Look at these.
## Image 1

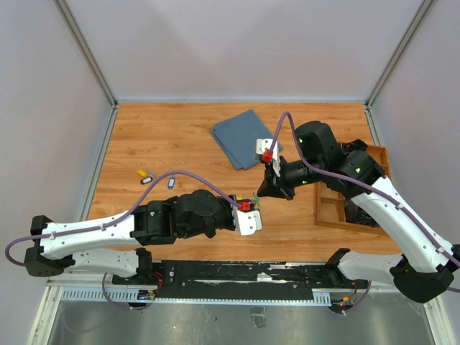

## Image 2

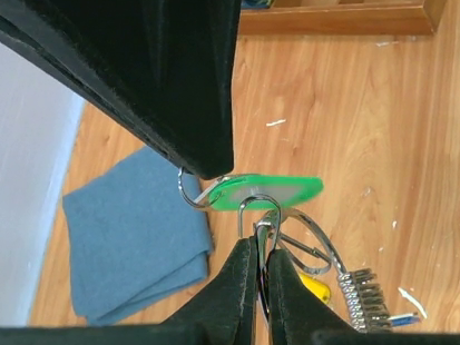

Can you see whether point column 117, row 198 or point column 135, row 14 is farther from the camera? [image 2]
point column 117, row 198

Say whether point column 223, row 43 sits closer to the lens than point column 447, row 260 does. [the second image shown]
yes

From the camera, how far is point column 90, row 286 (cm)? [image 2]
60.6

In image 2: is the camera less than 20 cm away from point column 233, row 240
no

